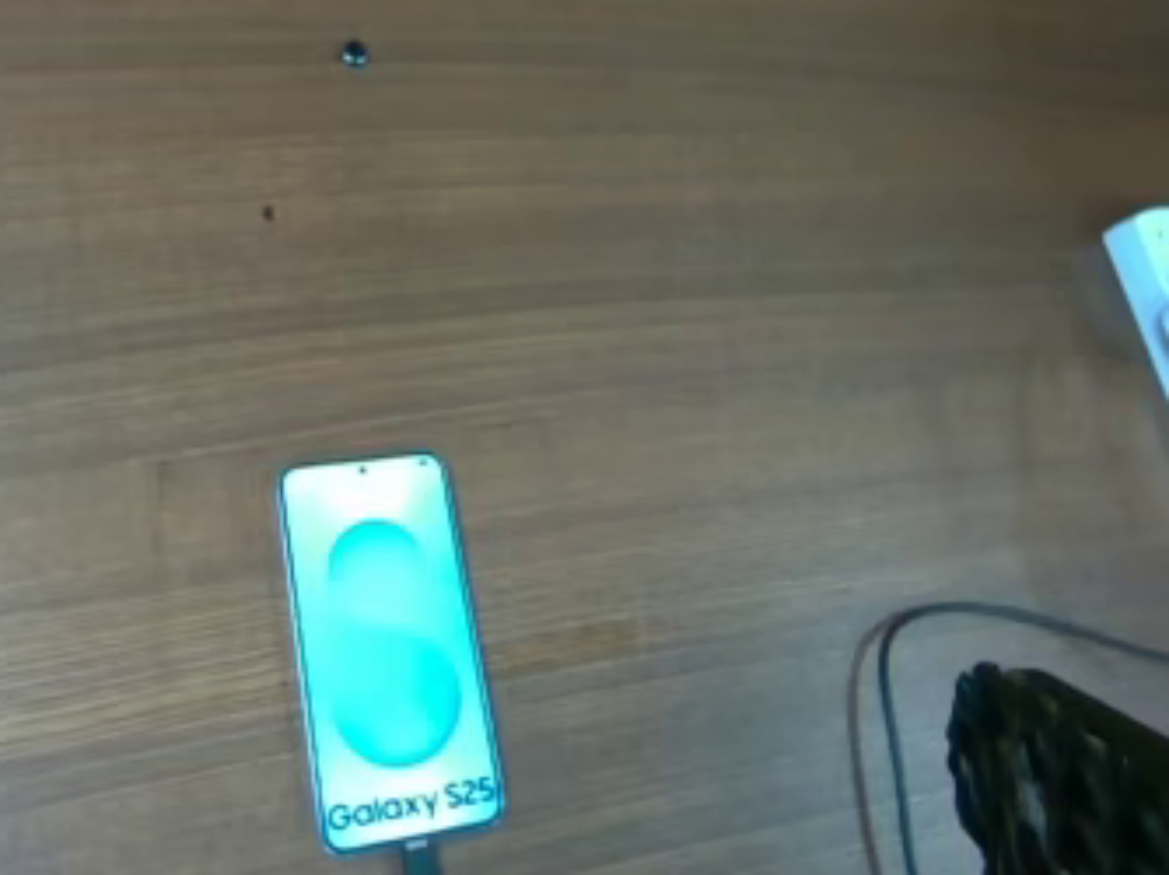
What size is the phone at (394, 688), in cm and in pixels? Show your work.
True span: about 14.2 cm
Opposite edges: (360, 461), (416, 835)
Apparent span = sqrt((416 - 360)^2 + (835 - 461)^2) = 378 px
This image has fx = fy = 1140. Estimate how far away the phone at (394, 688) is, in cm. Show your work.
Distance from the camera = focal length * true span / apparent span = 1140 * 14.2 / 378 = 42.8 cm
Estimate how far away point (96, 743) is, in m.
0.41
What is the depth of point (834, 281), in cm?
57.4
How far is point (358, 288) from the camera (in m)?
0.50
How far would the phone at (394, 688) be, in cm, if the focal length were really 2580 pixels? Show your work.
Distance from the camera = focal length * true span / apparent span = 2580 * 14.2 / 378 = 96.9 cm
